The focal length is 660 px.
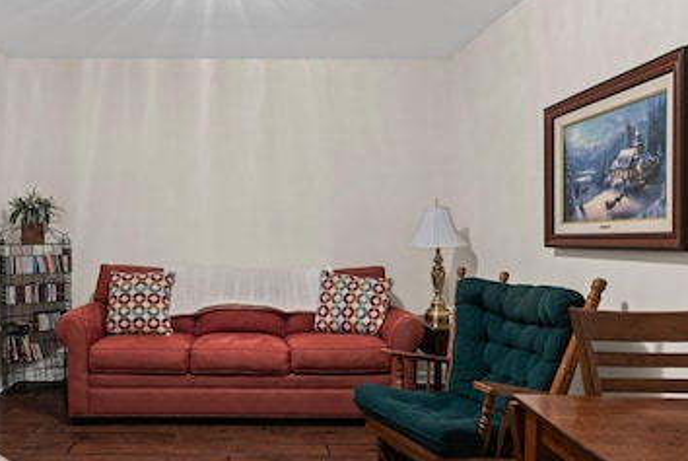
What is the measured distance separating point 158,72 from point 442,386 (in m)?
3.03

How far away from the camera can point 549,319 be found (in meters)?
2.76

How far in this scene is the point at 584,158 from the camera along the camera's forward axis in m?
3.20

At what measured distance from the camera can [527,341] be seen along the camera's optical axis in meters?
2.86

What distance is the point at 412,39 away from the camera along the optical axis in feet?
15.2

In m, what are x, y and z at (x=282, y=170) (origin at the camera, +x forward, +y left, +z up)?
(5.01, 0.47, 0.44)

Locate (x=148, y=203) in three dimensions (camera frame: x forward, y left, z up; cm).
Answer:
(484, 147, 21)

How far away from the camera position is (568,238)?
3.30 meters

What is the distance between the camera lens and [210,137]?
194 inches

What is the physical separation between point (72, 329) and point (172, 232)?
1.30 metres

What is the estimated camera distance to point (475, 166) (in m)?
4.68

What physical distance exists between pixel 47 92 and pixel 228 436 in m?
2.90

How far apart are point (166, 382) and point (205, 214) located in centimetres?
150

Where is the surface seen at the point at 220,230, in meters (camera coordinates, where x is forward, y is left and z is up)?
(4.92, 0.93, 0.00)

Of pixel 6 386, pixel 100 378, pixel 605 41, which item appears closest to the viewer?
pixel 605 41

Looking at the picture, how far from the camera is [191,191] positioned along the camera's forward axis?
489cm

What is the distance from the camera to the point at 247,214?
4.96 meters

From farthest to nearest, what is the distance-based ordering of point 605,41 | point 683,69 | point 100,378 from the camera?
point 100,378
point 605,41
point 683,69

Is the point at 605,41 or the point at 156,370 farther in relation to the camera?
the point at 156,370

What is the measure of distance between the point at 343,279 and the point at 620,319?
274cm

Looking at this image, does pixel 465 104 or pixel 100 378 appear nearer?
pixel 100 378

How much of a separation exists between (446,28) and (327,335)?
206cm

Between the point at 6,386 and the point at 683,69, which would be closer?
the point at 683,69
